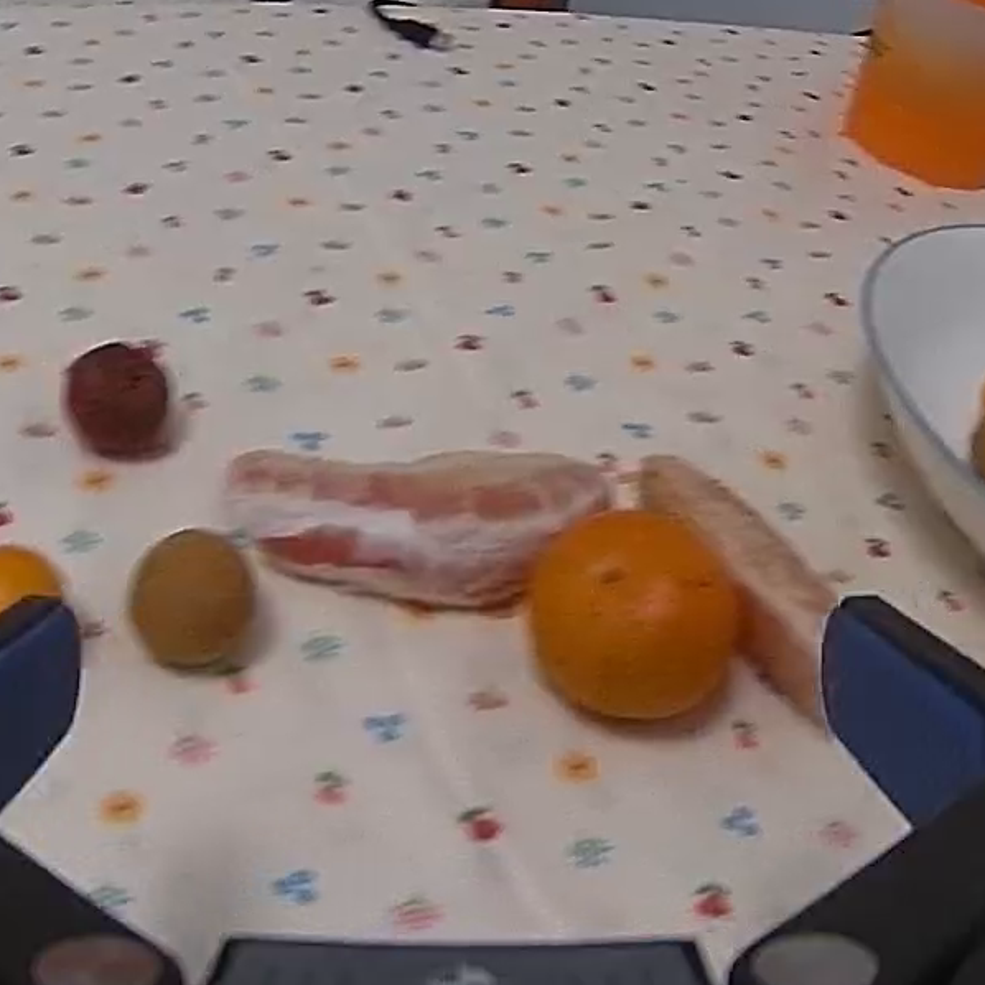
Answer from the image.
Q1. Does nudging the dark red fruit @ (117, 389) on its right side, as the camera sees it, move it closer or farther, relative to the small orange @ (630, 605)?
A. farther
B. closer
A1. A. farther

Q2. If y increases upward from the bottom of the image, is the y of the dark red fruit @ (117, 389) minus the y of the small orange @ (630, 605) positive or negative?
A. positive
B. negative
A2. A. positive

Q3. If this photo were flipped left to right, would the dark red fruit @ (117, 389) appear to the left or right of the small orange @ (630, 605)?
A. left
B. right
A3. B. right

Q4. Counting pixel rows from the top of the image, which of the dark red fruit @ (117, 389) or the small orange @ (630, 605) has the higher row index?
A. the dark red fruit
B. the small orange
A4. B. the small orange

